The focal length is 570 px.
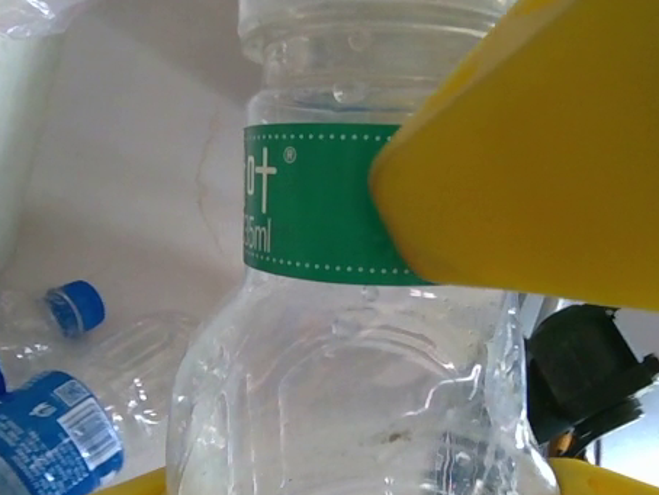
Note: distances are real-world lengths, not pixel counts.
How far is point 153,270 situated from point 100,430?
15.7cm

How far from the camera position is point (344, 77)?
8.5 cm

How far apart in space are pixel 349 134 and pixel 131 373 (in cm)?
25.0

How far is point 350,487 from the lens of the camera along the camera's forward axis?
73mm

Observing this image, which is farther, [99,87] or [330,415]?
[99,87]

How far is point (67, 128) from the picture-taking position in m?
0.454

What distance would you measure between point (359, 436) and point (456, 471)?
14 mm

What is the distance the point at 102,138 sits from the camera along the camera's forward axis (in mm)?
464

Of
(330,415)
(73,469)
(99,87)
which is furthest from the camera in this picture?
(99,87)

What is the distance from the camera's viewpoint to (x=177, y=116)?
1.705 ft

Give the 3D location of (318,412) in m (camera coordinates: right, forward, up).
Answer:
(-0.001, 0.077, -0.022)

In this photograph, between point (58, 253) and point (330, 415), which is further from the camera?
point (58, 253)

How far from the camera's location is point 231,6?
67.6 centimetres

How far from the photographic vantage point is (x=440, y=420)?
0.076 m

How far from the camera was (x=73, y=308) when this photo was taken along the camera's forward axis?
326mm

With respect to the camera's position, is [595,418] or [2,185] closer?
[2,185]

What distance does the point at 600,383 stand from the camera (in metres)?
0.363

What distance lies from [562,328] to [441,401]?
1.119 ft

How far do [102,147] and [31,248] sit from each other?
0.370 ft

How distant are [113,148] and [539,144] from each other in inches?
18.12

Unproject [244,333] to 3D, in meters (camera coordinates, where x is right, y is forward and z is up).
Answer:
(-0.012, 0.085, -0.013)

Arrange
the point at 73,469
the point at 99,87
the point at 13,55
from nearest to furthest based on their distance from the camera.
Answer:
the point at 13,55 → the point at 73,469 → the point at 99,87

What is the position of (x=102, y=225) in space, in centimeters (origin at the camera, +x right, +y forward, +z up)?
(-15.9, 41.4, 1.5)
